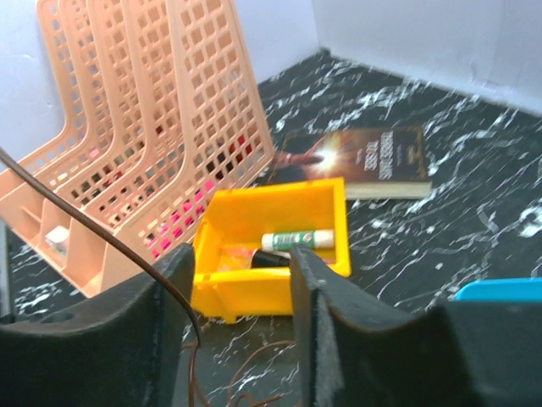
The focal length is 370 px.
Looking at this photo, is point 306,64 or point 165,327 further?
point 306,64

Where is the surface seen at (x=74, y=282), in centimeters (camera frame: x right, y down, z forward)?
(-23.1, 9.3, 41.8)

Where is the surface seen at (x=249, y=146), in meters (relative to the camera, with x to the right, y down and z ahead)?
(-0.031, -0.080, 0.516)

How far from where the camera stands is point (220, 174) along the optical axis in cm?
50.5

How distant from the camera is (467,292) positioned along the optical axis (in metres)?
0.284

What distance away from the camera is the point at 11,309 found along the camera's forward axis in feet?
1.522

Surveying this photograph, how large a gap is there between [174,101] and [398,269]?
1.142ft

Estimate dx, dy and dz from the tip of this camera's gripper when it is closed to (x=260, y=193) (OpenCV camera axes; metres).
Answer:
(0.001, -0.029, 0.243)

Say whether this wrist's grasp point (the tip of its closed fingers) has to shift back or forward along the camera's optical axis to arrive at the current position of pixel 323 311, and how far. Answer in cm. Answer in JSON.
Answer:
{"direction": "back", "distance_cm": 6.5}

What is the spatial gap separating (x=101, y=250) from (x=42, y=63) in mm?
361

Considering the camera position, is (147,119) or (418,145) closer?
(147,119)

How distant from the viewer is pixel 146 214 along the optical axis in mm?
405

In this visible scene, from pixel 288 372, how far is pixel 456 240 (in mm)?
218

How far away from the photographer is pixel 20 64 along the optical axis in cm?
57.3

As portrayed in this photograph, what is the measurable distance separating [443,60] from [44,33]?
633 millimetres

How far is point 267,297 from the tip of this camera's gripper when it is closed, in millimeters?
198

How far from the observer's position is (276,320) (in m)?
0.365

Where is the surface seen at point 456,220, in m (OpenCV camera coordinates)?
(0.201, 0.019, 0.404)

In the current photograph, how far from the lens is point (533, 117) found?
0.501 meters

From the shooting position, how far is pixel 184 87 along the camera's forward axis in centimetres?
40.1

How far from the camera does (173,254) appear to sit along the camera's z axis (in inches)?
4.89

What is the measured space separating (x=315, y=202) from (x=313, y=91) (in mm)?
371

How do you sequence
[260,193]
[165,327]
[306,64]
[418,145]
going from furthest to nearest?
[306,64] > [418,145] > [260,193] > [165,327]

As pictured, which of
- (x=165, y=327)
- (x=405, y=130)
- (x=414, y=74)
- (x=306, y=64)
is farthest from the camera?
(x=306, y=64)

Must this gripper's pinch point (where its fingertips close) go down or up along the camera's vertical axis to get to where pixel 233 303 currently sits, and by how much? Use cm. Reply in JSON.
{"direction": "down", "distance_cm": 7.5}

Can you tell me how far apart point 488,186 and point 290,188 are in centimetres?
23.4

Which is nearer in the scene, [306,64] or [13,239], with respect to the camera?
[13,239]
